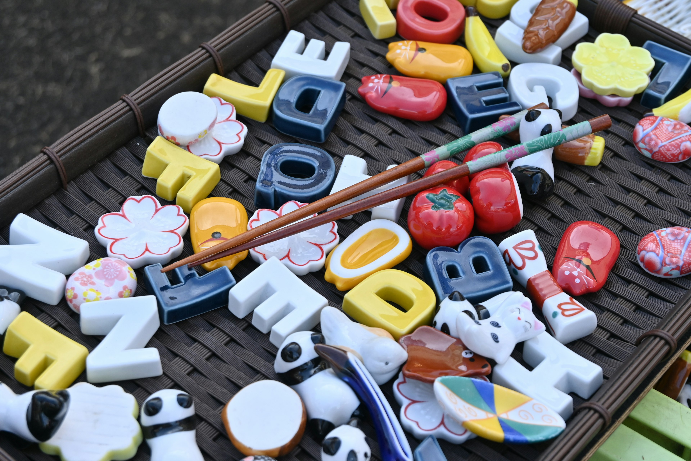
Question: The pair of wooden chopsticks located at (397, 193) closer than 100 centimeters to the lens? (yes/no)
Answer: yes

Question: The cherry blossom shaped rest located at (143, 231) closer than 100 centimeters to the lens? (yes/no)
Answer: yes

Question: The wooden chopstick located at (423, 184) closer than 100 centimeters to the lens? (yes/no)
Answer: yes

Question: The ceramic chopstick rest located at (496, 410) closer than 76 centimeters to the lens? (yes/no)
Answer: yes

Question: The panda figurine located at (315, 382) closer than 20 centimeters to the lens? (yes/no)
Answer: no

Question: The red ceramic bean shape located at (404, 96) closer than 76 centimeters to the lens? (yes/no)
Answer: yes

